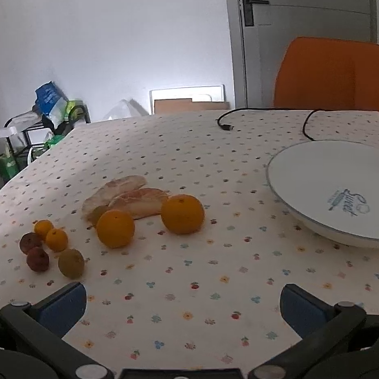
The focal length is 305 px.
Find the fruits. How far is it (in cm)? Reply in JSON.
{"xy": [116, 229], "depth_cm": 29.2}
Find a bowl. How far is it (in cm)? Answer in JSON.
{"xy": [355, 221], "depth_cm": 28.6}
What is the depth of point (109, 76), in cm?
180.4
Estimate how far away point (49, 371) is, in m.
0.053
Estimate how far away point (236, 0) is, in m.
1.373
